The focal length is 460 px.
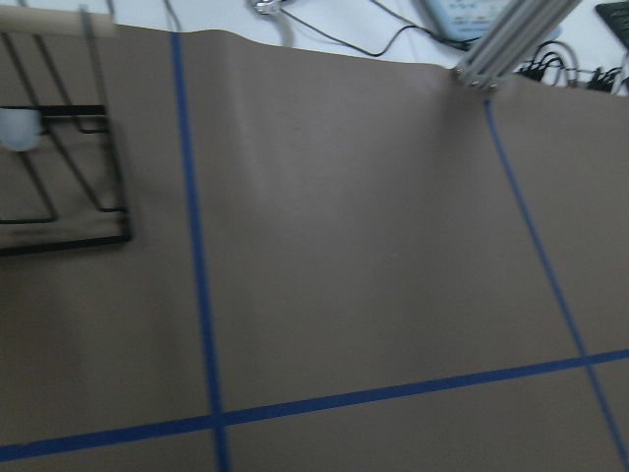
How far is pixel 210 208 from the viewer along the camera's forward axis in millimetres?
412

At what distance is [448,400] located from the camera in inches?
15.61

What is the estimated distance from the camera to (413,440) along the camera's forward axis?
14.78 inches

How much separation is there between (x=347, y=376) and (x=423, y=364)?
7.1 centimetres

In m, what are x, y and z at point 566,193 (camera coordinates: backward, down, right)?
(-0.520, -0.051, 0.288)

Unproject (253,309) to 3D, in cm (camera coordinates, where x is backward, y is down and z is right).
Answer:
(-38.8, 6.1, -5.2)

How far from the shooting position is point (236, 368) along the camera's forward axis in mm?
366

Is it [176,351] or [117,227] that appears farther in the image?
[117,227]

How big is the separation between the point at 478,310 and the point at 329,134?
0.230 metres

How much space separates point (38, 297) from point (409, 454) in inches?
12.61

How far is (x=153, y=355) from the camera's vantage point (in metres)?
0.357

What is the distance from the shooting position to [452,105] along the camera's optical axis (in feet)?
1.751

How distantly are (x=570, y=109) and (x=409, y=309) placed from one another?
36.4 centimetres

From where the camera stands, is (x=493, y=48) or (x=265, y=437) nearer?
(x=265, y=437)

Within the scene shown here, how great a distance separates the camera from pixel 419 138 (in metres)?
0.503

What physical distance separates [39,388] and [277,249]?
0.211 metres

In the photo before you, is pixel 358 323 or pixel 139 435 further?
pixel 358 323

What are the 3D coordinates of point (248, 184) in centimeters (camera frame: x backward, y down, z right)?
(-43.3, -5.1, -6.3)

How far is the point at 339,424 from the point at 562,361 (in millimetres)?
231

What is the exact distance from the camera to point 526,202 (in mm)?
502

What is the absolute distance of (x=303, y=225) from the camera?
429 millimetres

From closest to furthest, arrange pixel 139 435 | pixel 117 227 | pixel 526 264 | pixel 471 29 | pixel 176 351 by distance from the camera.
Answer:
1. pixel 139 435
2. pixel 176 351
3. pixel 117 227
4. pixel 526 264
5. pixel 471 29

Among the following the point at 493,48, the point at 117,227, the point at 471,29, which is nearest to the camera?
the point at 117,227
